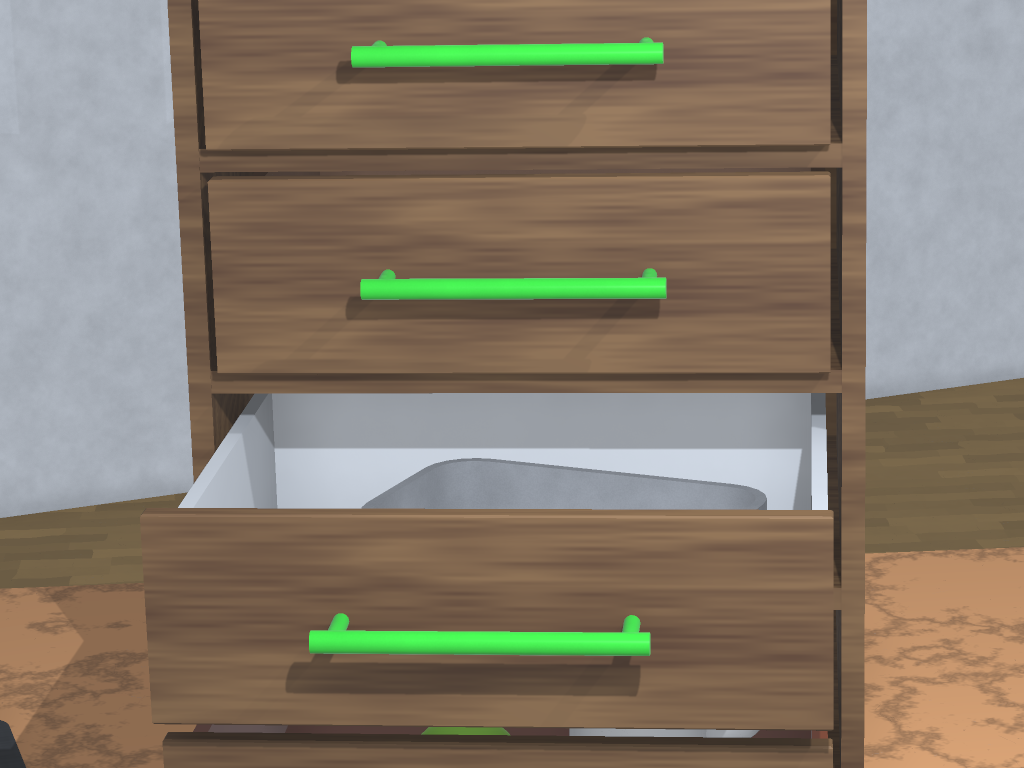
(1) How far away from the viewer does the surface at (212,755) sit? (in m)
Solution: 1.51
(2) what depth is the surface at (16,514) at
(in m)
Solution: 5.05
(3) Give me the direct distance from the surface at (338,126) to the surface at (637,401). (in m)
Solution: 0.26
(4) Depth-wise, which is further back, the surface at (836,455) or the surface at (600,491)?
Solution: surface at (836,455)
(5) depth from camera for the surface at (198,228)
(in m)
Solution: 1.64
(6) the camera and the surface at (338,126) more than 0.9 m apart?
Solution: yep
(7) Let me know the depth of the surface at (637,401). (in m)
Solution: 1.74
